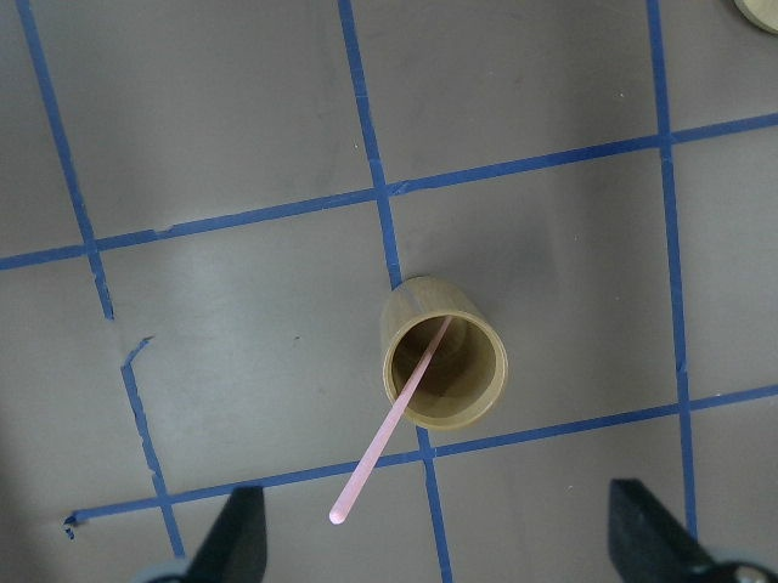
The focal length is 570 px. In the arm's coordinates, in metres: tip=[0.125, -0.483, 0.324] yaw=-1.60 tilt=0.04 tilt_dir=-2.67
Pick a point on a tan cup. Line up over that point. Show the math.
Tan cup: at (463, 383)
Where the gripper would land: (404, 335)
Gap right in the image ≈ 0.044 m
Gap up in the image ≈ -0.048 m
Image right, in the arm's axes = (cos(yaw), sin(yaw)) = (cos(-1.60), sin(-1.60)) = (-0.029, -1.000)
Image up, in the arm's axes = (-sin(yaw), cos(yaw)) = (1.000, -0.029)
Move = gap right × image right + gap up × image up = 0.044 × (-0.029, -1.000) + (-0.048) × (1.000, -0.029) = (-0.049, -0.043) m
Target = tip + move = (0.125, -0.483) + (-0.049, -0.043) = (0.076, -0.526) m
Distance to move = √((-0.049)² + (-0.043)²) = 0.065 m
Lined up already (within 0.02 m)? 0.065 ≥ 0.02, so no
